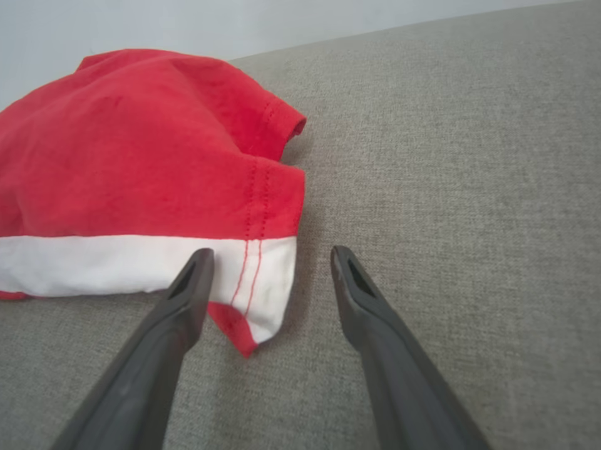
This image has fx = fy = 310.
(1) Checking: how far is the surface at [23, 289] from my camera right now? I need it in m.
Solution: 0.137 m.
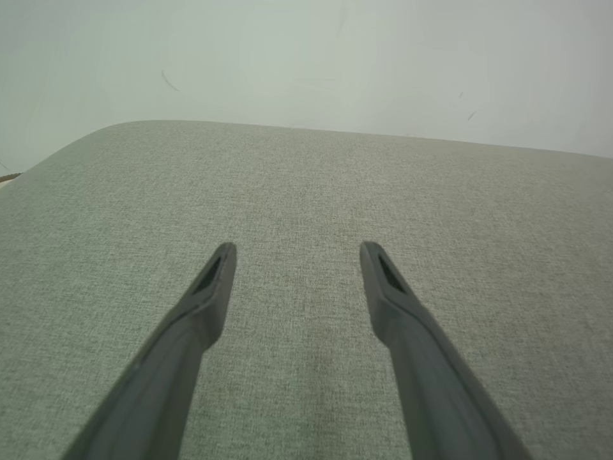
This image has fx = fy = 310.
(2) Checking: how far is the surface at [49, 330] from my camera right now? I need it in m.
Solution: 0.160 m.
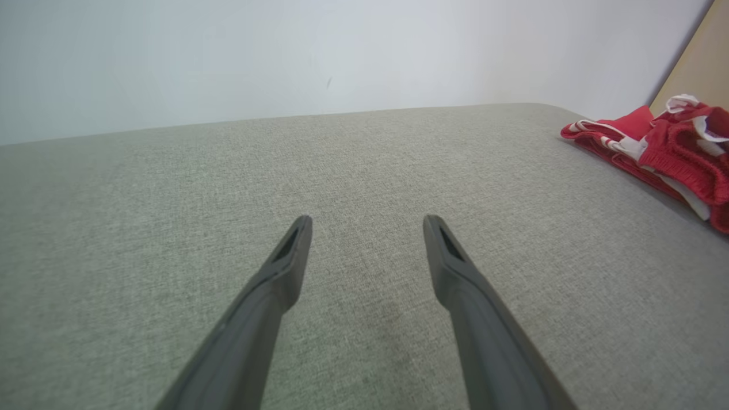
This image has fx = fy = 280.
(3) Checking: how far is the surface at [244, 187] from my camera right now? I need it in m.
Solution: 0.192 m.
